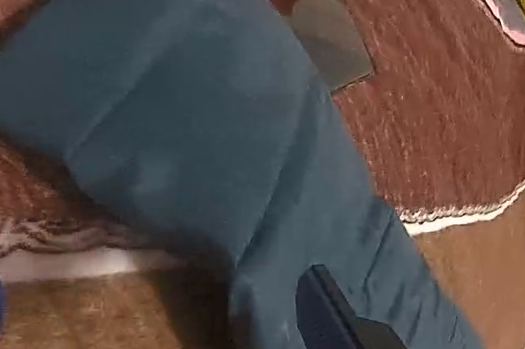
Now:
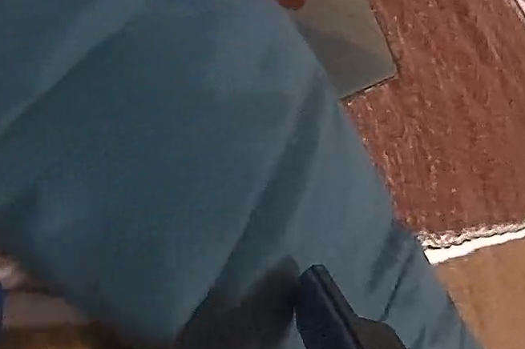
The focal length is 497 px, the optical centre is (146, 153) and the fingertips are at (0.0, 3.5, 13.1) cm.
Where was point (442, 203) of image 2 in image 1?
[416, 184]
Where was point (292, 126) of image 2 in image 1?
[299, 116]
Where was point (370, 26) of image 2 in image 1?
[350, 30]
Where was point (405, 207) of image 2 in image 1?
[383, 186]
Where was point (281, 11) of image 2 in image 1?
[284, 23]
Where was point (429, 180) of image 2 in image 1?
[403, 164]
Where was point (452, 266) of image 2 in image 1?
[426, 239]
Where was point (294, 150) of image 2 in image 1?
[301, 134]
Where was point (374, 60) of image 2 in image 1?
[354, 60]
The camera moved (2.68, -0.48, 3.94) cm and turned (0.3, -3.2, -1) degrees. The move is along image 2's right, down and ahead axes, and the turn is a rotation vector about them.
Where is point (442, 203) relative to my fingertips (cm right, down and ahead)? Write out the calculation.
Match in image 1: (416, 184)
Lens distortion: too large to triangulate
Depth: about 29.2 cm
Right of the camera: about 20.0 cm
Down from the camera: about 3.4 cm
Offset = (right, down, depth) - fingertips = (20.0, 3.4, 29.2) - (0.0, 3.5, 13.1) = (20.0, -0.1, 16.1) cm
Between the fingers? no
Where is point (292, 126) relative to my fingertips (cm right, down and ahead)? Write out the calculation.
Match in image 1: (299, 116)
Lens distortion: small
Without the rotation = (299, 116) rotated by (-0.3, 3.2, 1) degrees = (331, 121)
Parallax in x = 331 - 292 = 39 px
Pixels from centre = 331 - 146 = 185 px
Depth = (focal length * move right - pixels from centre * move ahead) / parallax = (497 * 2.68 - 185 * 3.94) / 39 = (1331.96 - 728.9) / 39 = 603.06 / 39 = 15.5 cm
Right of the camera: about 4.7 cm
Down from the camera: about -0.8 cm
Offset = (right, down, depth) - fingertips = (4.7, -0.8, 15.5) - (0.0, 3.5, 13.1) = (4.7, -4.3, 2.4) cm
Between the fingers? no
